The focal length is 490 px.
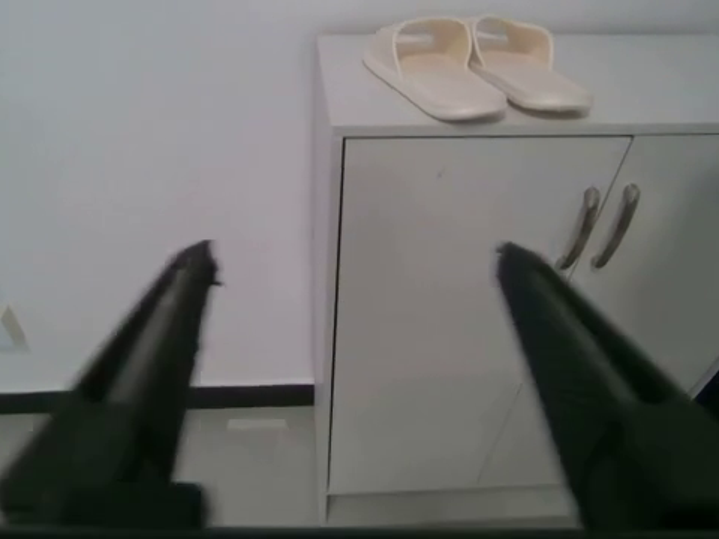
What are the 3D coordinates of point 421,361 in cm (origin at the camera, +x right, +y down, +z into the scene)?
(5.9, 9.1, 48.0)

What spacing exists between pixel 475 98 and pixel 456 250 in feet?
0.386

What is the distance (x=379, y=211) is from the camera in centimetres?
35.8

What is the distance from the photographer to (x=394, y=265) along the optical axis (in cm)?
39.3

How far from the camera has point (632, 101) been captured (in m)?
0.389

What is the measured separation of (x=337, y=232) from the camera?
361 mm

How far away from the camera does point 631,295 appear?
46.1 cm

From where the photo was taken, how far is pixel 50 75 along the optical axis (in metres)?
0.476

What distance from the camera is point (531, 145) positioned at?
34.6cm

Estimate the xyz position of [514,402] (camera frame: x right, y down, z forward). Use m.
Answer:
(0.170, 0.148, 0.551)

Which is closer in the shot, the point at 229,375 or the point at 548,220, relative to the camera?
the point at 548,220

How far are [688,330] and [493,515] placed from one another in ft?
1.453

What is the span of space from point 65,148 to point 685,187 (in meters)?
0.606

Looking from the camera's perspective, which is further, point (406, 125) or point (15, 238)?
point (15, 238)

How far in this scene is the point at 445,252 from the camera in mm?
393

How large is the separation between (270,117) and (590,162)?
334 millimetres

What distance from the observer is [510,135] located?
338 mm

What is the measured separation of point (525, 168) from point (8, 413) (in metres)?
0.891

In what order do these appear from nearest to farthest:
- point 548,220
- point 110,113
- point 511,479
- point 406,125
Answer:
1. point 406,125
2. point 548,220
3. point 110,113
4. point 511,479

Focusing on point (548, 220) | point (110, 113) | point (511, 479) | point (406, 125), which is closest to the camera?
point (406, 125)

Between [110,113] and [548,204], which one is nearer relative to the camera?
[548,204]

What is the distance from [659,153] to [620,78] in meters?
0.101

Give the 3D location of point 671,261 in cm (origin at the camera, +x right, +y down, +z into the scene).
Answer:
(26.9, -0.7, 43.9)
